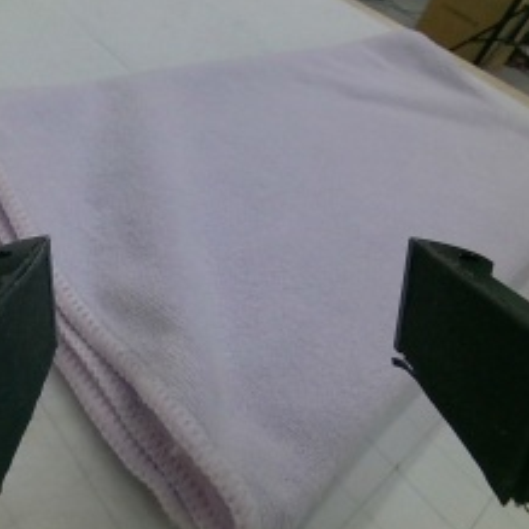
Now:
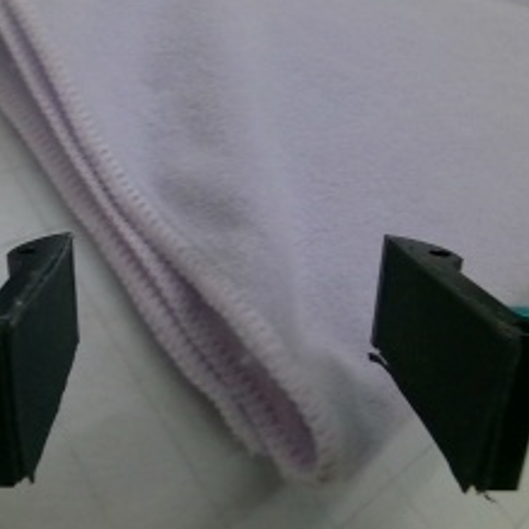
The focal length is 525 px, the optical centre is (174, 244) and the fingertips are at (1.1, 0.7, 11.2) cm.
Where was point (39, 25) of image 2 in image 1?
out of view
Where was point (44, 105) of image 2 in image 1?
out of view
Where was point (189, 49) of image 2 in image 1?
[125, 170]
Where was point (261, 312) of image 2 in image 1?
[187, 407]
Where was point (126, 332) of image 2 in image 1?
[74, 431]
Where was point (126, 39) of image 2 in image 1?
[72, 161]
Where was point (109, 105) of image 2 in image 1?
[57, 222]
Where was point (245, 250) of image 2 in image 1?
[173, 352]
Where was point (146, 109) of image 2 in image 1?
[88, 226]
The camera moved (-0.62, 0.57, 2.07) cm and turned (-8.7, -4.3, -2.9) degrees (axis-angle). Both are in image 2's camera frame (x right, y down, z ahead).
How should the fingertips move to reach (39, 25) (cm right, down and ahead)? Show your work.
Match in image 1: out of view, so can't triangulate
Depth ≈ 14.1 cm
Right of the camera = (x - centre x) * depth / focal length = (39 - 174) * 14.1 / 525 = -3.6 cm
Down from the camera = (y - centre y) * depth / focal length = (25 - 244) * 14.1 / 525 = -5.9 cm
Offset = (right, down, depth) - fingertips = (-3.6, -5.9, 14.1) - (1.1, 0.7, 11.2) = (-4.7, -6.6, 2.9) cm
Between the fingers? no
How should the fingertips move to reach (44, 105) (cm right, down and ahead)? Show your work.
Match in image 1: out of view, so can't triangulate
Depth ≈ 14.0 cm
Right of the camera = (x - centre x) * depth / focal length = (44 - 174) * 14.0 / 525 = -3.5 cm
Down from the camera = (y - centre y) * depth / focal length = (105 - 244) * 14.0 / 525 = -3.7 cm
Offset = (right, down, depth) - fingertips = (-3.5, -3.7, 14.0) - (1.1, 0.7, 11.2) = (-4.6, -4.4, 2.8) cm
Between the fingers? no
